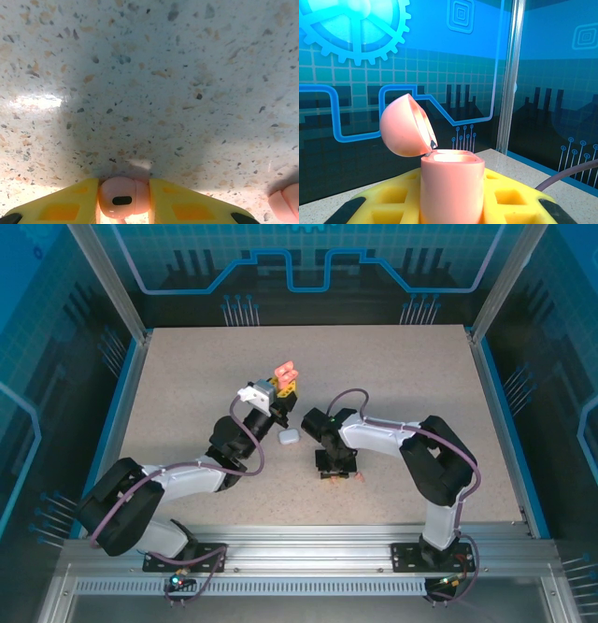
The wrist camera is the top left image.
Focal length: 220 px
Side to side, the width of the salmon-pink earbud at <123, 196> is about 1.9 cm.
In this image, the depth of the salmon-pink earbud at <123, 196> is roughly 8.4 cm.
